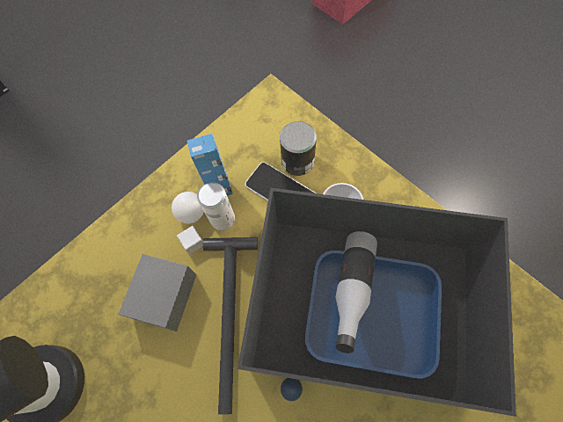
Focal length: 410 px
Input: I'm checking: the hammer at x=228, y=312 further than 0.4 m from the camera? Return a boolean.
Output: true
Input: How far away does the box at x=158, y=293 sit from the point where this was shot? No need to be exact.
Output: Roughly 0.75 m.
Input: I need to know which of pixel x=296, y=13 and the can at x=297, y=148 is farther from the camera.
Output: I'd go with pixel x=296, y=13.
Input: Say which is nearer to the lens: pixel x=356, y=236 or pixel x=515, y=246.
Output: Pixel x=356, y=236, it seems.
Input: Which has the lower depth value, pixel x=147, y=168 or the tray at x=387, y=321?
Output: The tray at x=387, y=321 is in front.
